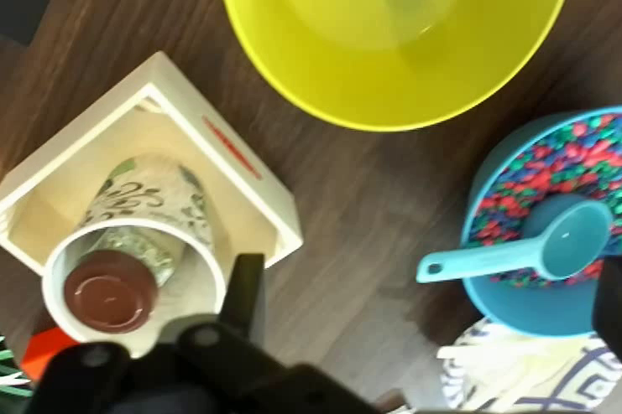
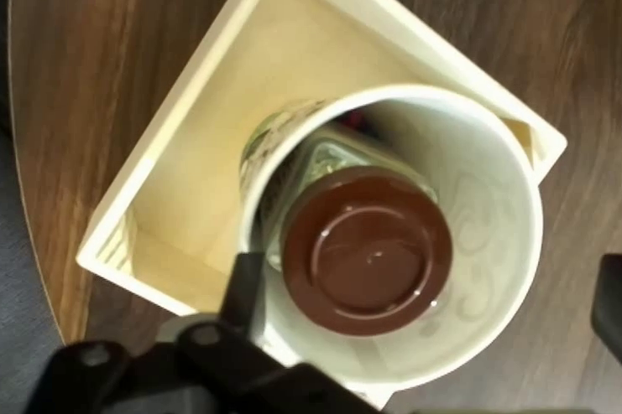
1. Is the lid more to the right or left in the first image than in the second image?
left
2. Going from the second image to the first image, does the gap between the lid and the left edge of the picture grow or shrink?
shrink
